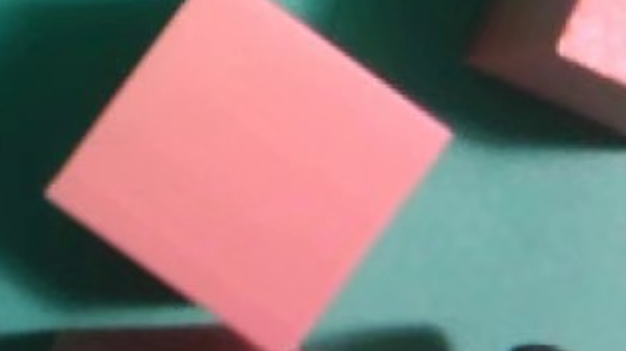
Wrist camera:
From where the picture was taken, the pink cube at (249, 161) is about 0.10 metres away.
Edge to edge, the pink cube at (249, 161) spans 0.03 metres.
